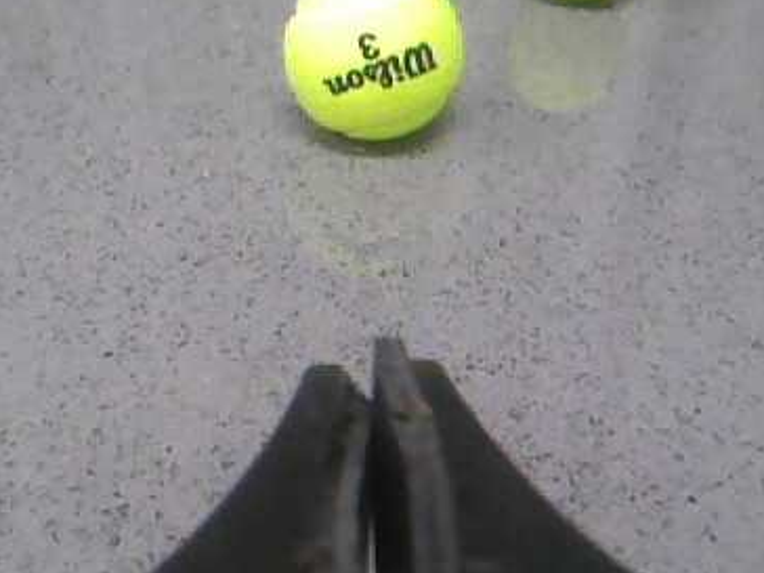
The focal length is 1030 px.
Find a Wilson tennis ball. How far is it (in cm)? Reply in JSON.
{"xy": [372, 32], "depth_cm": 35.8}
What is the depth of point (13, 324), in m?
0.300
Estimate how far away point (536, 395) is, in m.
0.282
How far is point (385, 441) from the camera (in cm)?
10.8
